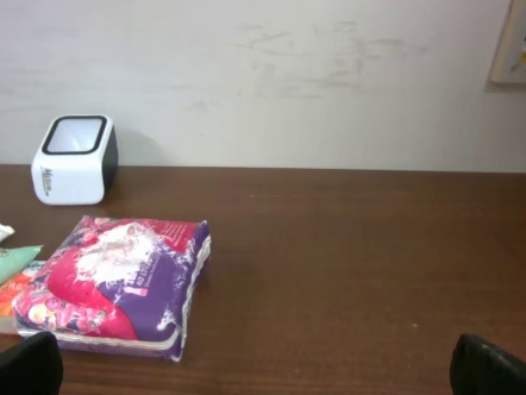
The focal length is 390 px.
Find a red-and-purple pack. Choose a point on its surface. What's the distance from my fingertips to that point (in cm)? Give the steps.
Where the fingertips would meet: pixel (250, 354), depth ≈ 9.5 cm
Red-and-purple pack: pixel (105, 296), depth ≈ 27.4 cm
Forward = object depth - fingertip depth = 27.4 - 9.5 = 17.9 cm
Right of the fingertips ≈ -10.4 cm
Down from the fingertips ≈ 2.5 cm
Total distance = √(forward² + right² + down²) = √(17.9² + (-10.4)² + 2.5²) = 20.9 cm
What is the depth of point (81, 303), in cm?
27.4
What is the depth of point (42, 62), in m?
0.553
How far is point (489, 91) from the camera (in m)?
0.549
